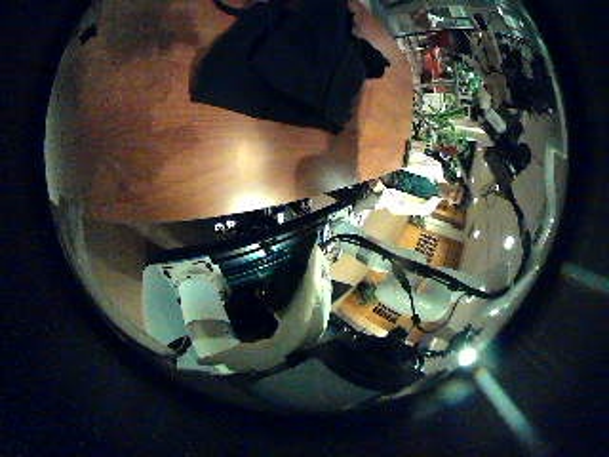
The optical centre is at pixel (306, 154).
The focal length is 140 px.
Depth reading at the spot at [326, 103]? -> About 26.4 cm.
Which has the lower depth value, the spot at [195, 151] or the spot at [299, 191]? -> The spot at [195, 151].
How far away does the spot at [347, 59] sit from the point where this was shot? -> About 25.5 cm.
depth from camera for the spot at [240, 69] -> About 16.4 cm.
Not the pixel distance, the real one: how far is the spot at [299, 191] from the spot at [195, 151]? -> About 19.7 cm.
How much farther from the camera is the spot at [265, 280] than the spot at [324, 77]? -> About 7.0 cm.
